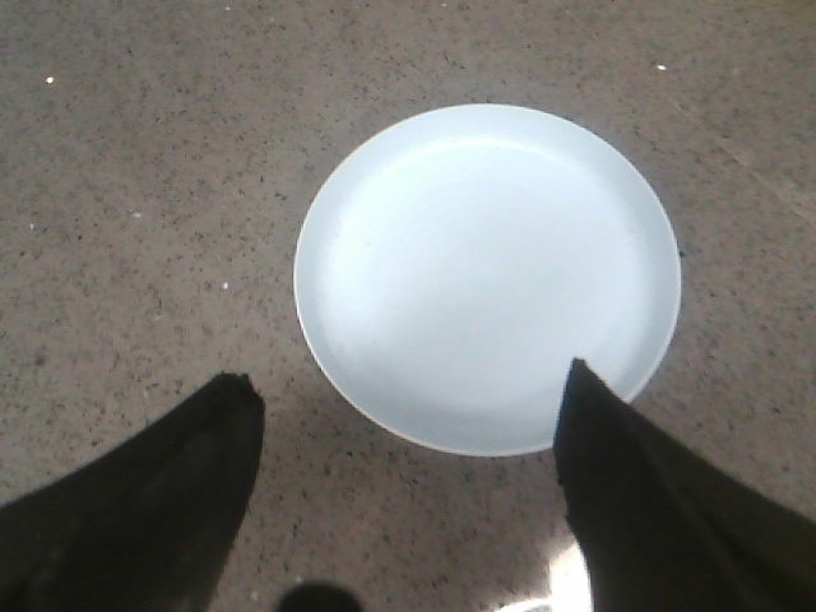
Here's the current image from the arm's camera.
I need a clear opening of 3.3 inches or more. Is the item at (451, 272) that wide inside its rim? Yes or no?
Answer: yes
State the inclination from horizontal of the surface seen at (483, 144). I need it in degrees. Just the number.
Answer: 30
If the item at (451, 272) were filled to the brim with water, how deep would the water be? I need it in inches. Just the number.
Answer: 0.6
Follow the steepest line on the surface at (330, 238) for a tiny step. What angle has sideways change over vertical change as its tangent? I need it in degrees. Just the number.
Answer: 57
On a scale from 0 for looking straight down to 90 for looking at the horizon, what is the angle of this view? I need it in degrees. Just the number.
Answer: 19
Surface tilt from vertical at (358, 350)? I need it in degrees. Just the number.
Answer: 69
